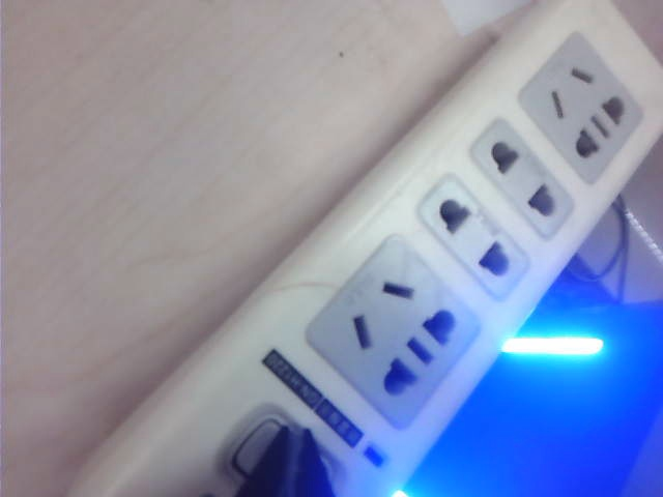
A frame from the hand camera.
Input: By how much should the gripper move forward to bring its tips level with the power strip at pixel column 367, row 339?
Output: ~22 millimetres
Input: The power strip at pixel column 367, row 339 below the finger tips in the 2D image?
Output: no
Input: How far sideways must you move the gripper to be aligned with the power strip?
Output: right by 15 millimetres
